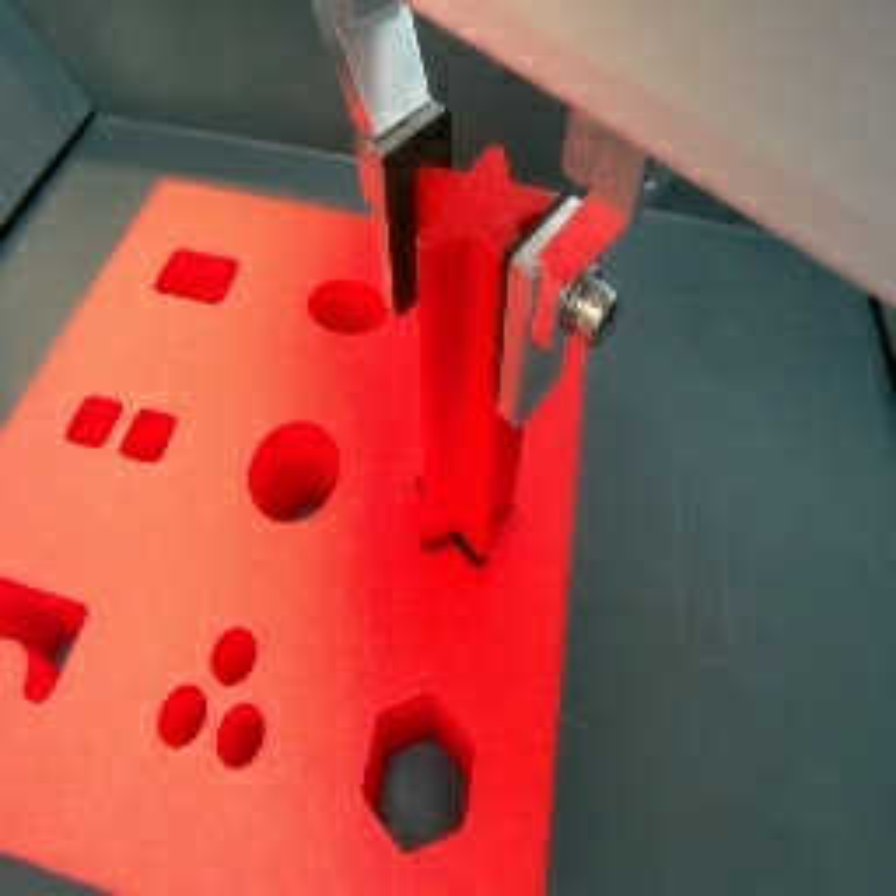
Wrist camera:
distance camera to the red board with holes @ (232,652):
18.8 centimeters
